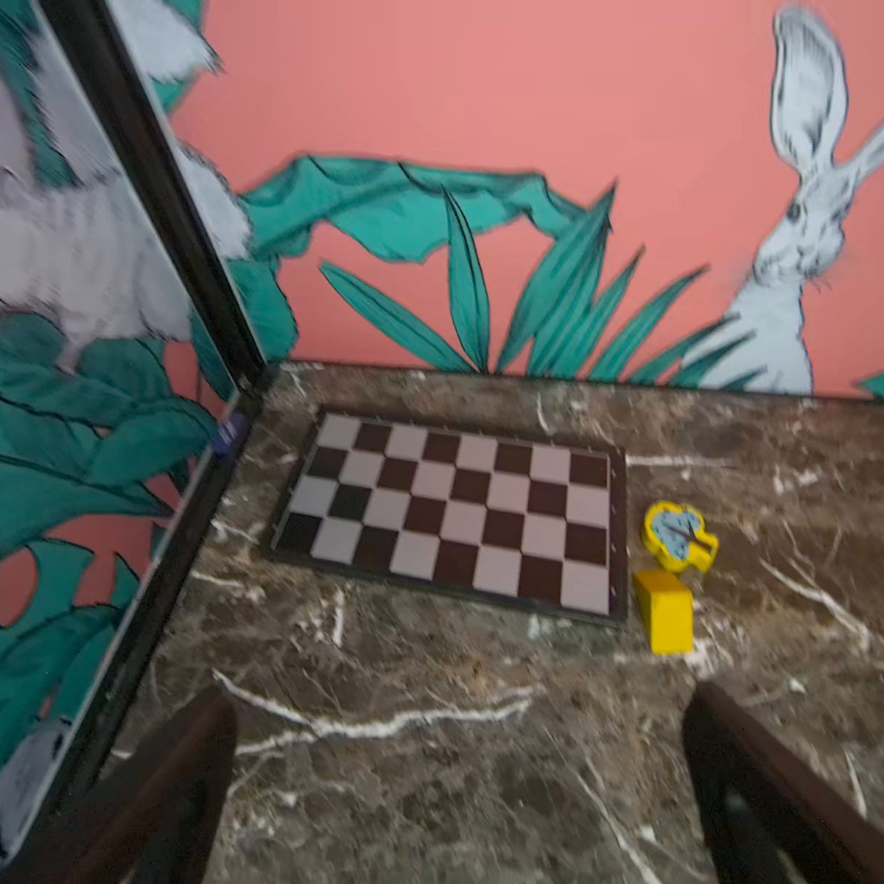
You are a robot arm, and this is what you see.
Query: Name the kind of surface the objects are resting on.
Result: A brown marble-patterned surface
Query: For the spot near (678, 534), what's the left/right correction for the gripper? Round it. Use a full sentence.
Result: The side-to-side move that centers the gripper on the spot near (678, 534) is 18 centimetres to the right.
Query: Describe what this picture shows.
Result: A checkered board and two small yellow objects lie on a brown marbled surface, in front of a pink wall painted with green leaves and white animals, with two dark gripper fingers at the bottom.
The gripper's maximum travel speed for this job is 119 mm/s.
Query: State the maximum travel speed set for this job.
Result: 119 mm/s
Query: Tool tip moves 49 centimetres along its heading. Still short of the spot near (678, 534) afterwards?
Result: no
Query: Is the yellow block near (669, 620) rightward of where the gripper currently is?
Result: yes
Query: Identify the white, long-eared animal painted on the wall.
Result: It is a rabbit or hare.
